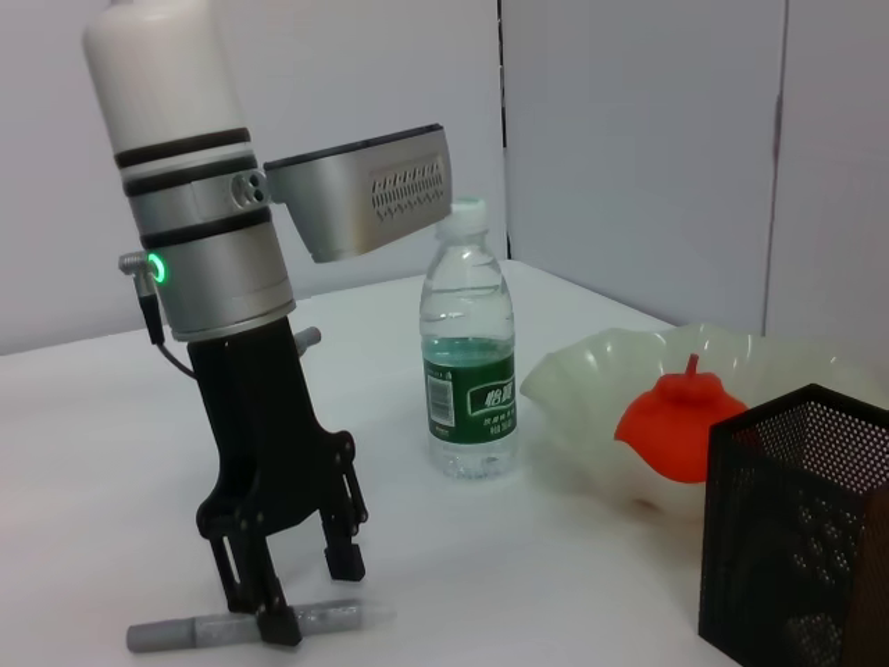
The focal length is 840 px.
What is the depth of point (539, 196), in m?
0.963
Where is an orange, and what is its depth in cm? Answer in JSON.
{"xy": [681, 424], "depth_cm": 48.9}
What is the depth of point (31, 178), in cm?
81.7
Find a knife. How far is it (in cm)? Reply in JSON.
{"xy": [209, 634], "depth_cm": 40.7}
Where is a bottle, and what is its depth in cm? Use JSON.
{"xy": [470, 356], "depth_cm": 51.5}
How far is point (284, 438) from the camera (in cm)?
39.0
